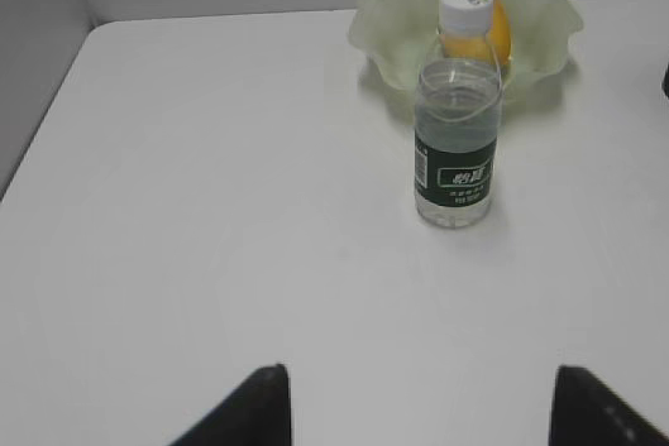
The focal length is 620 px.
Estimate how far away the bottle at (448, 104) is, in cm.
40.6
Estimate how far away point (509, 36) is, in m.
0.58
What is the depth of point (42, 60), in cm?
58.1
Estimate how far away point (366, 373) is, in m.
0.39
